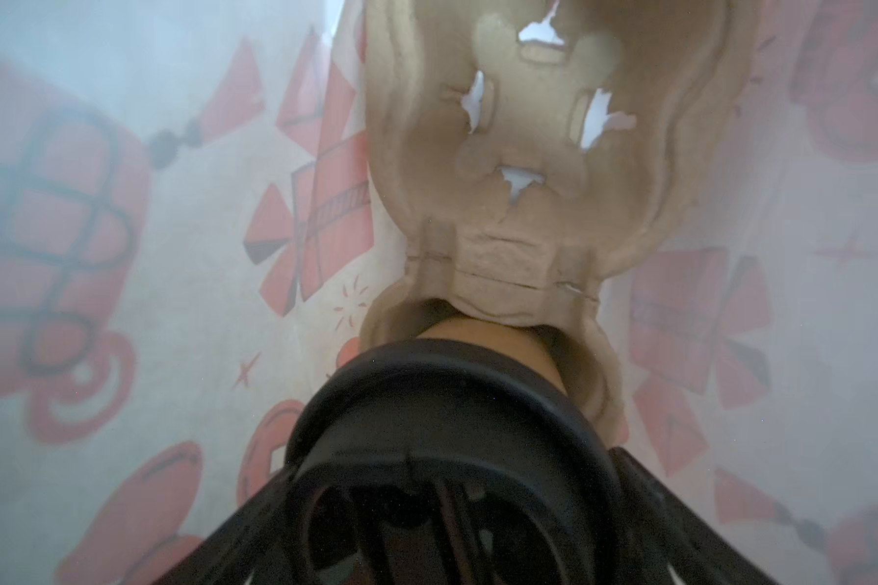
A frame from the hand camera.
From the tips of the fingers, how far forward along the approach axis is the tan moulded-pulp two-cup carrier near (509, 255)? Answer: 38mm
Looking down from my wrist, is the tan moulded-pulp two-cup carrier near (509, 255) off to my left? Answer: no
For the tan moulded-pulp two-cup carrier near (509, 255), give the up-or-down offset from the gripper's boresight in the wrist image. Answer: 47mm up
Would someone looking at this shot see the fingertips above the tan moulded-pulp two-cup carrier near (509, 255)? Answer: no
